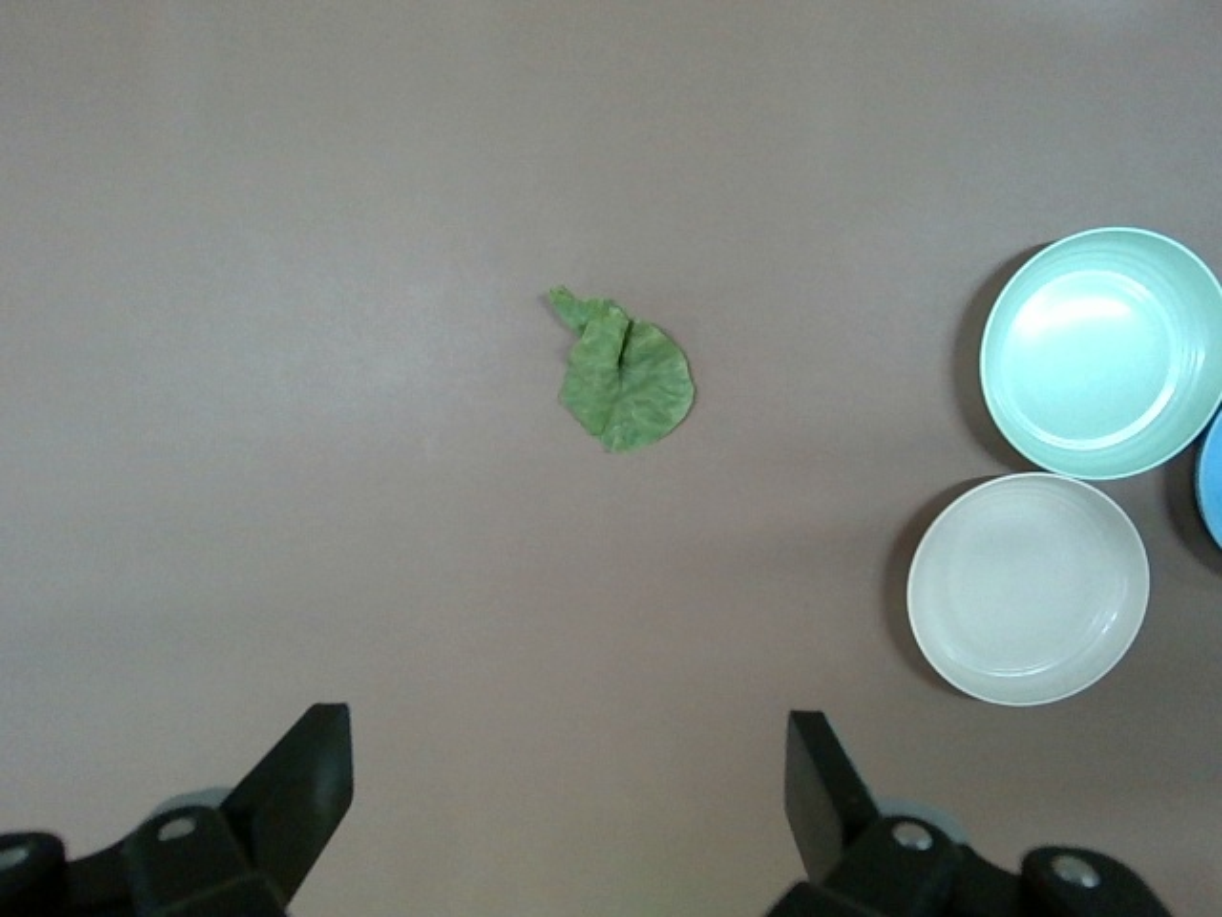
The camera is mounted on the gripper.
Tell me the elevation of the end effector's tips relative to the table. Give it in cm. 46.3 centimeters
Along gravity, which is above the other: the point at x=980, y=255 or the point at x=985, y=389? The point at x=985, y=389
